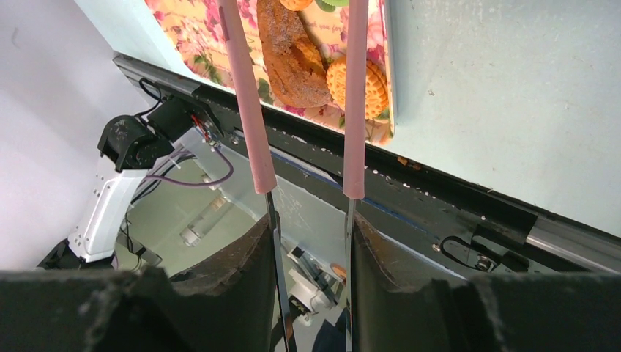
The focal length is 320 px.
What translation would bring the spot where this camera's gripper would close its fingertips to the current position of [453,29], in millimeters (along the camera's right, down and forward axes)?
(70, -91, 6)

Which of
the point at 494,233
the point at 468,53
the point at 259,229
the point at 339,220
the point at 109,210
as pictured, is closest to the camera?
the point at 259,229

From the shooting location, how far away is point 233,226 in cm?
113.4

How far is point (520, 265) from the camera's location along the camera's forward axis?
0.241 metres

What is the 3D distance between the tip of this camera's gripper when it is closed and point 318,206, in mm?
340

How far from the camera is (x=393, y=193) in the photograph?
0.307 meters

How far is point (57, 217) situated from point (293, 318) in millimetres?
739

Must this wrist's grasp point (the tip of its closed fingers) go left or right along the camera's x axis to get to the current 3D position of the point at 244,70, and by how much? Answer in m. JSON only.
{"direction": "left", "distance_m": 0.022}

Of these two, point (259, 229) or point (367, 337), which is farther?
point (259, 229)

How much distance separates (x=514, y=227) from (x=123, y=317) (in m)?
0.260

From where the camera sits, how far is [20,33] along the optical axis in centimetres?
60.3

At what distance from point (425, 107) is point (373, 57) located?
1.84 inches

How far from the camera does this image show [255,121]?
10.8 cm

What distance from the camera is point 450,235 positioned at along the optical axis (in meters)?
0.292

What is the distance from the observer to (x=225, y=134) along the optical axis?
0.529 metres

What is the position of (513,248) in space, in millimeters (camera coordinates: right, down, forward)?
(152, 54, 237)

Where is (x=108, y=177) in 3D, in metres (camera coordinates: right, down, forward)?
(-0.333, 0.002, 0.509)

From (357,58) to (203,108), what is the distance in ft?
1.439

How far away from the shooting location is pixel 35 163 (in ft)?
2.290

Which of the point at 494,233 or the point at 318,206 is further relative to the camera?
the point at 318,206

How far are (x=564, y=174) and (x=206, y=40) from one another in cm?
33.0

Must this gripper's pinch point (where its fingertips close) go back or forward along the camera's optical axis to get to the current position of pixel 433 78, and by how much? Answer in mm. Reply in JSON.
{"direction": "forward", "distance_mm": 34}

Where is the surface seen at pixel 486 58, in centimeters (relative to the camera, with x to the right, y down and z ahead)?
(8.6, -5.8, 15.5)

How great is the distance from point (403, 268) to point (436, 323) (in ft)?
0.108

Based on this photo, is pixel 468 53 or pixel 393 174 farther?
pixel 393 174

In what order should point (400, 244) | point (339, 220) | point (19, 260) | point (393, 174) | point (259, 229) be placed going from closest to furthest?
point (259, 229)
point (393, 174)
point (400, 244)
point (339, 220)
point (19, 260)

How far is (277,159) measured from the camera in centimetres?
45.2
